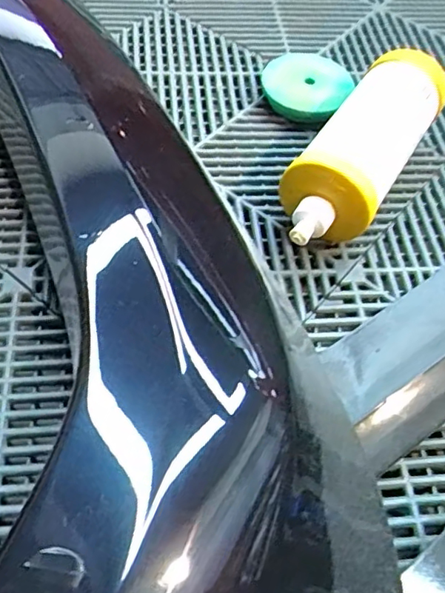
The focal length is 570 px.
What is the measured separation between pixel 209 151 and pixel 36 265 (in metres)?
0.22

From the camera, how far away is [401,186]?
574mm

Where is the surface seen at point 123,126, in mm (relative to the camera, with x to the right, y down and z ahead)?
(-76, -130, 428)

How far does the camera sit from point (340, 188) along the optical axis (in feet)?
1.50

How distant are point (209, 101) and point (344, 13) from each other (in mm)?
275

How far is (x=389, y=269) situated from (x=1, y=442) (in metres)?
0.34

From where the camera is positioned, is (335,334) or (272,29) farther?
(272,29)

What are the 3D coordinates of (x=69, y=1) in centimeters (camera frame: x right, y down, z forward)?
(-17.4, -33.7, 63.5)

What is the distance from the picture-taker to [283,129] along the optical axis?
1.946 ft

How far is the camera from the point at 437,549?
0.34 metres

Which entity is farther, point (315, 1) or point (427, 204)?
point (315, 1)

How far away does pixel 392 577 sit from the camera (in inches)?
12.68

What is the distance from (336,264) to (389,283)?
4.8 centimetres

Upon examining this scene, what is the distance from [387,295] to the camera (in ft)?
1.61

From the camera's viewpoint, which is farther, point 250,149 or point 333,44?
point 333,44

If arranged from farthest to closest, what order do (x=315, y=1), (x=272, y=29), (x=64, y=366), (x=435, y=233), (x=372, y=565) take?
1. (x=315, y=1)
2. (x=272, y=29)
3. (x=435, y=233)
4. (x=64, y=366)
5. (x=372, y=565)

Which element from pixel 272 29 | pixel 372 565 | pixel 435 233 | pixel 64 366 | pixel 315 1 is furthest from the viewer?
pixel 315 1

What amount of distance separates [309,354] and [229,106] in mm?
318

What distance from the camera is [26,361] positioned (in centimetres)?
42.7

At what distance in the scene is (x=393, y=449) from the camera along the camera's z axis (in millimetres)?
397

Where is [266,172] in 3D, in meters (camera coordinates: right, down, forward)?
(0.044, -0.124, 0.566)

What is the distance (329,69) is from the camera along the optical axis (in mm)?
653

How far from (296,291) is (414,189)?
0.619 ft
